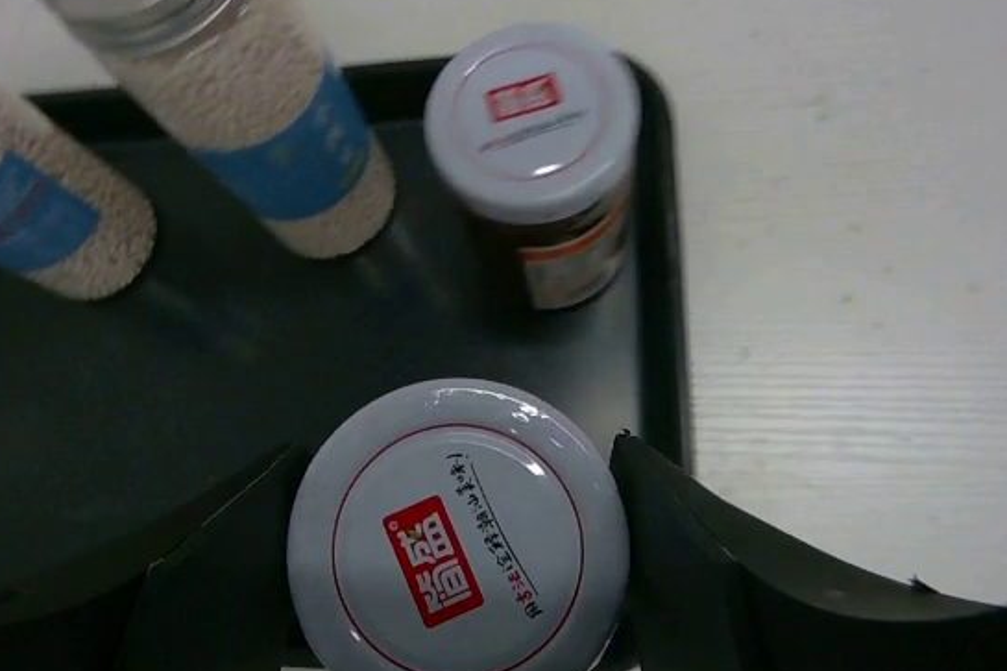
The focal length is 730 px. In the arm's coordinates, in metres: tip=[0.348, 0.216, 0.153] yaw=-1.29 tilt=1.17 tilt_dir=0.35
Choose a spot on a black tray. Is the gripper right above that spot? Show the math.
Black tray: pixel (58, 422)
Where the gripper would land: (461, 457)
Offset right in the image ≈ -0.204 m
Offset up in the image ≈ 0.043 m
Image right, in the arm's axes = (cos(yaw), sin(yaw)) = (cos(-1.29), sin(-1.29)) = (0.277, -0.961)
Image up, in the arm's axes = (-sin(yaw), cos(yaw)) = (0.961, 0.277)
Move = offset right * image right + offset up * image up = -0.204 * (0.277, -0.961) + 0.043 * (0.961, 0.277) = (-0.015, 0.208) m
Target = tip + move = (0.348, 0.216) + (-0.015, 0.208) = (0.333, 0.424) m
Length of the move = sqrt((-0.015)^2 + 0.208^2) = 0.209 m
Lined up (within 0.02 m)? 0.209 >= 0.02, so no
